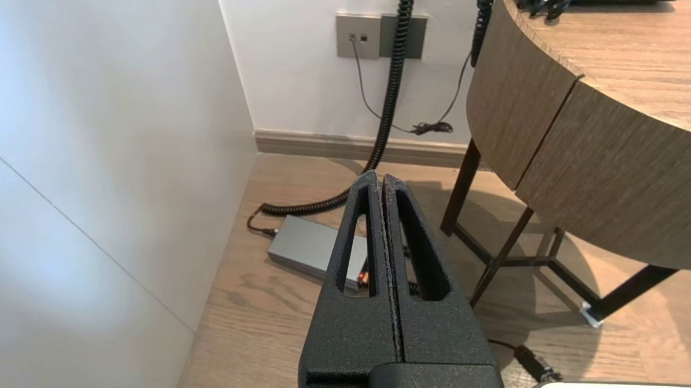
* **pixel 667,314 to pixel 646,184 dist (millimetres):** 630
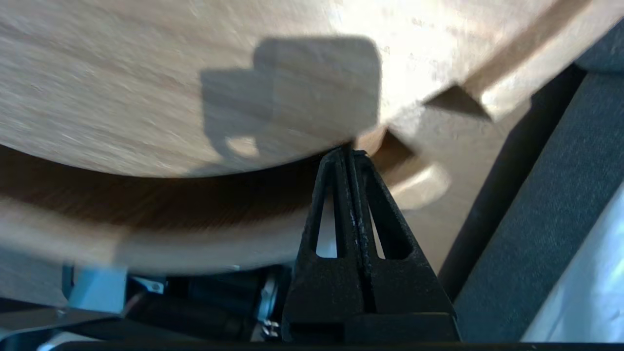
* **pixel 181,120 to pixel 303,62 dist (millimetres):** 73
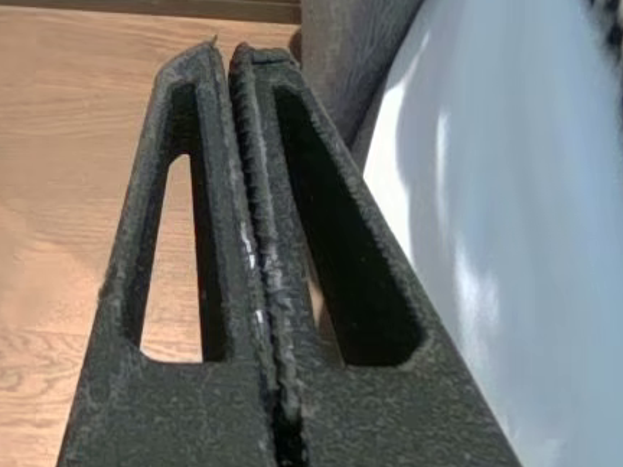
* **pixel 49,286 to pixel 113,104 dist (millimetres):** 244
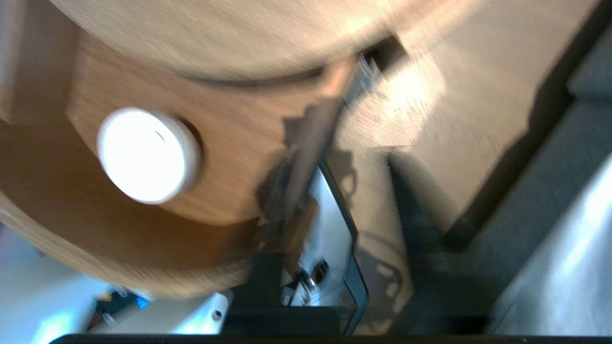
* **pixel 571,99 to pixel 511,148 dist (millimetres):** 151
